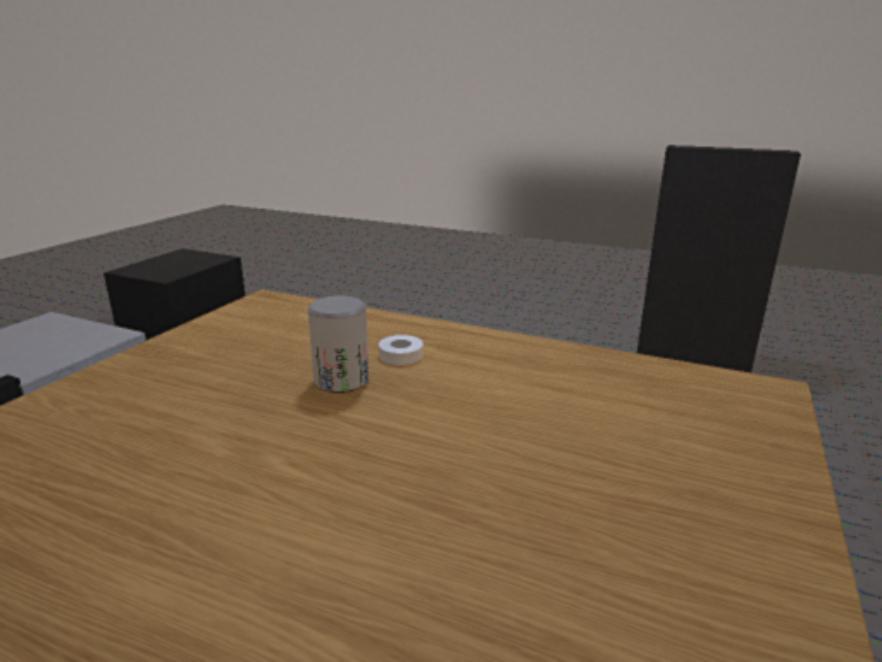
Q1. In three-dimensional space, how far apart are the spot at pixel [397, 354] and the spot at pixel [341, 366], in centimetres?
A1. 10.9 cm

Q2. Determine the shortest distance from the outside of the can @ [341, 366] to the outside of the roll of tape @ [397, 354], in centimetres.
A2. 4.2 cm

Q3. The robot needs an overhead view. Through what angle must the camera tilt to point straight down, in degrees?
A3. 67°

